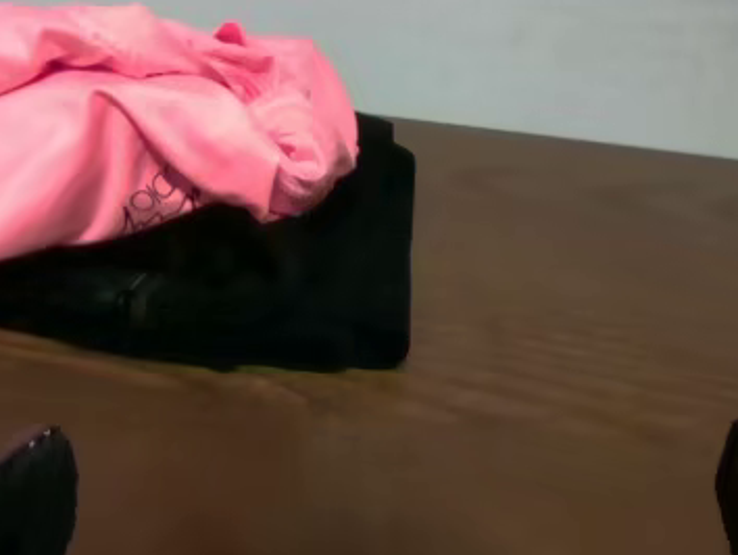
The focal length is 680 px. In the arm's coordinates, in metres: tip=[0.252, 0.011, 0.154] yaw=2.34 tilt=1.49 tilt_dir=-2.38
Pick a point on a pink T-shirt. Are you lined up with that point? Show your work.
Pink T-shirt: at (119, 122)
Where the gripper would land if lowered straight down: below the image
Offset right in the image ≈ -0.105 m
Offset up in the image ≈ 0.196 m
Image right, in the arm's axes = (cos(yaw), sin(yaw)) = (cos(2.34), sin(2.34)) = (-0.696, 0.718)
Image up, in the arm's axes = (-sin(yaw), cos(yaw)) = (-0.718, -0.696)
Move = offset right × image right + offset up × image up = -0.105 × (-0.696, 0.718) + 0.196 × (-0.718, -0.696) = (-0.068, -0.212) m
Goal = tip + move = (0.252, 0.011) + (-0.068, -0.212) = (0.184, -0.201) m
Length of the move = √((-0.068)² + (-0.212)²) = 0.223 m
Lined up (within 0.02 m)? 0.223 ≥ 0.02, so no
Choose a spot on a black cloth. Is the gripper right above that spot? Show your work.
Black cloth: at (276, 268)
Where the gripper would land if lowered straight down: below the image
Offset right in the image ≈ -0.038 m
Offset up in the image ≈ 0.209 m
Image right, in the arm's axes = (cos(yaw), sin(yaw)) = (cos(2.34), sin(2.34)) = (-0.696, 0.718)
Image up, in the arm's axes = (-sin(yaw), cos(yaw)) = (-0.718, -0.696)
Move = offset right × image right + offset up × image up = -0.038 × (-0.696, 0.718) + 0.209 × (-0.718, -0.696) = (-0.124, -0.173) m
Goal = tip + move = (0.252, 0.011) + (-0.124, -0.173) = (0.128, -0.162) m
Length of the move = √((-0.124)² + (-0.173)²) = 0.213 m
Lined up (within 0.02 m)? 0.213 ≥ 0.02, so no
